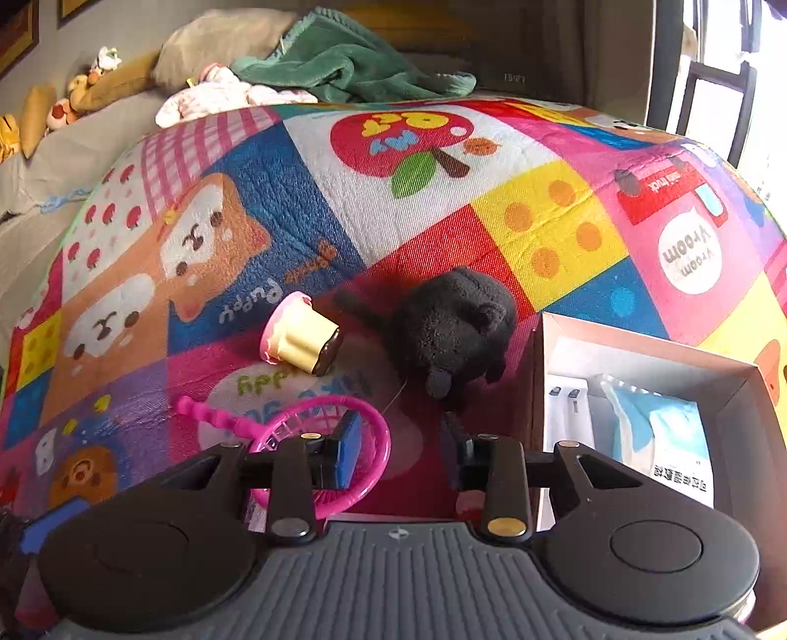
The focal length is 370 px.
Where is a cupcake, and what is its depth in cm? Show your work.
Pixel: (300, 340)
Endpoints: (268, 321), (336, 348)
Apparent size = sqrt((336 - 268)^2 + (348 - 321)^2) = 73 px
Real size: about 4.9 cm
Depth = focal length * real size / apparent size = 370 * 4.9 / 73 = 24.8 cm
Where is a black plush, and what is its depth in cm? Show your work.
Pixel: (453, 330)
Endpoints: (392, 361), (493, 278)
Apparent size = sqrt((493 - 392)^2 + (361 - 278)^2) = 131 px
Real size: about 8.2 cm
Depth = focal length * real size / apparent size = 370 * 8.2 / 131 = 23.2 cm
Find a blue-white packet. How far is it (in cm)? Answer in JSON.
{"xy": [659, 433], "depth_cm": 16.8}
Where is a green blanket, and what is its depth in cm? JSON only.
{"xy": [345, 64], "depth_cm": 59.4}
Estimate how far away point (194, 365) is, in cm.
26.4
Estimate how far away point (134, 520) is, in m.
0.048
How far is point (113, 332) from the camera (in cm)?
30.9
